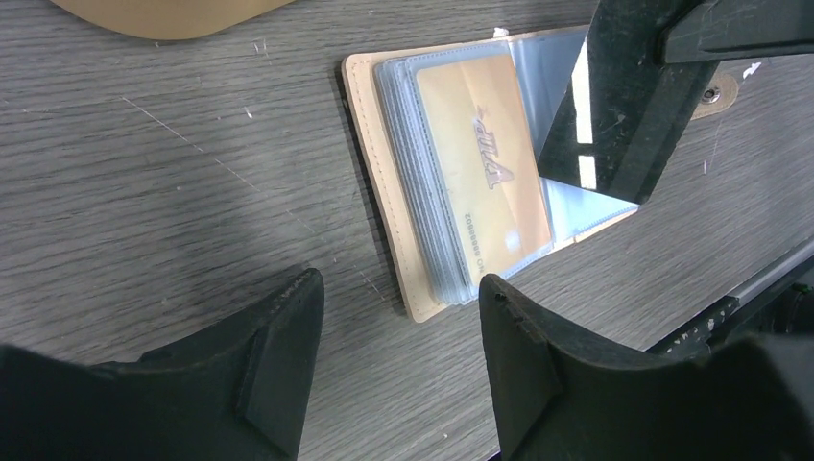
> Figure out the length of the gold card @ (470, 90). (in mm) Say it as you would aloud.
Eighty-five millimetres.
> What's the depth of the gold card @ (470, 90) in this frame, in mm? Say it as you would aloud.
One hundred sixty-two millimetres.
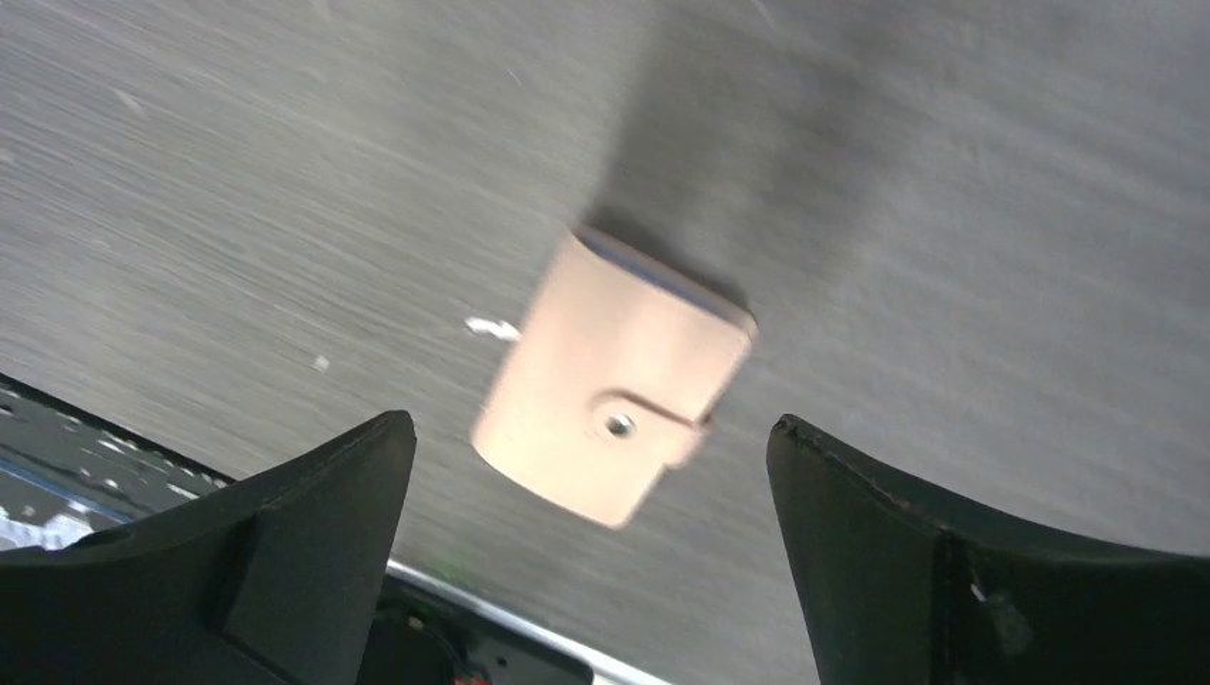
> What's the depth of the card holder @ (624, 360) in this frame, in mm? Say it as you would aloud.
Two hundred twenty millimetres.
